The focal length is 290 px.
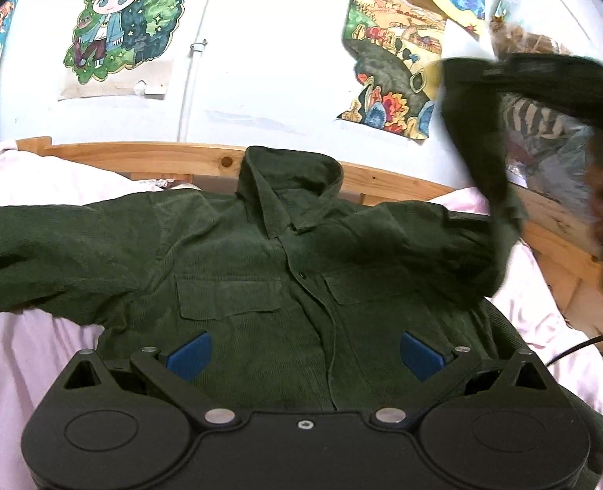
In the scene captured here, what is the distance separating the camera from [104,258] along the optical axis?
0.271 metres

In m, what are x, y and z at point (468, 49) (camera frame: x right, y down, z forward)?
(0.430, -0.520, 0.537)

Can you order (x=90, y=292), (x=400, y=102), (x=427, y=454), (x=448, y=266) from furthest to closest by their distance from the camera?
1. (x=400, y=102)
2. (x=448, y=266)
3. (x=90, y=292)
4. (x=427, y=454)

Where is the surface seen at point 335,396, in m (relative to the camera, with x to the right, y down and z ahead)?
(0.034, 0.152, 0.263)

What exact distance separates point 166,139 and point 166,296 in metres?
0.333

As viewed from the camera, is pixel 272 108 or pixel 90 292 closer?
pixel 90 292

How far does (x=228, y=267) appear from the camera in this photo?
1.209 feet

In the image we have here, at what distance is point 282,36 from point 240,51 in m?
0.089

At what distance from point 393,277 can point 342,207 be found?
0.508ft

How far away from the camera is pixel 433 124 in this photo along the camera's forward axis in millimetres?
618

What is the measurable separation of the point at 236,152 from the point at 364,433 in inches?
19.19

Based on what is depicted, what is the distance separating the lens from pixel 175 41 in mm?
416

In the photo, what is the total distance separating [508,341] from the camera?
1.026 ft

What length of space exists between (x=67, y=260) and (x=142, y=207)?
0.146 meters

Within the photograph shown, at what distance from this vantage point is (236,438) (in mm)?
49

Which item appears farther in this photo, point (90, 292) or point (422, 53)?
point (422, 53)

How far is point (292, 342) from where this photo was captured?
313 millimetres

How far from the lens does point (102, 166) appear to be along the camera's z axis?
415 mm

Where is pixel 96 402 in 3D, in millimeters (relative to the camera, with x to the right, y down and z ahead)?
(-52, 39, 52)

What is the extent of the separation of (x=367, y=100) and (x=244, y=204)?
351mm

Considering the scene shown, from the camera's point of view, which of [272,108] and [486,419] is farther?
[272,108]

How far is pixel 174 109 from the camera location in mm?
469

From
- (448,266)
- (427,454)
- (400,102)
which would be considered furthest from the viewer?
(400,102)
